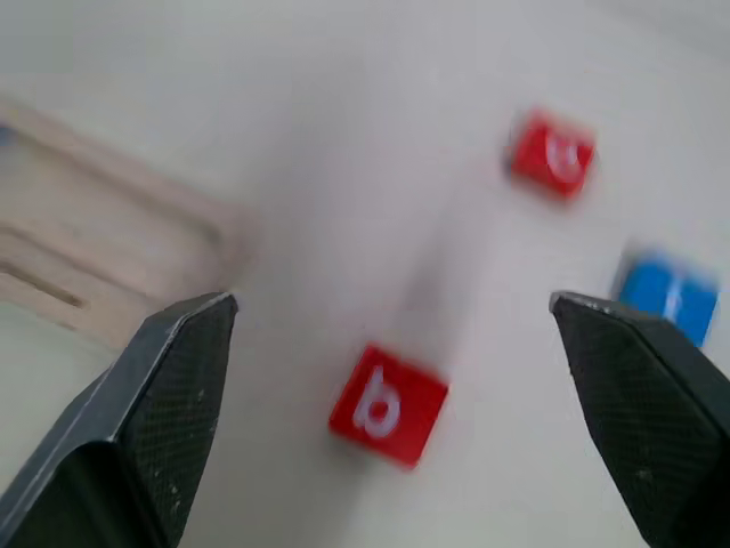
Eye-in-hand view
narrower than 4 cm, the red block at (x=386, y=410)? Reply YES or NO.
YES
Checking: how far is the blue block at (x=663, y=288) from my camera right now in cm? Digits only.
16.3
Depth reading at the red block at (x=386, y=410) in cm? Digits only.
14.2
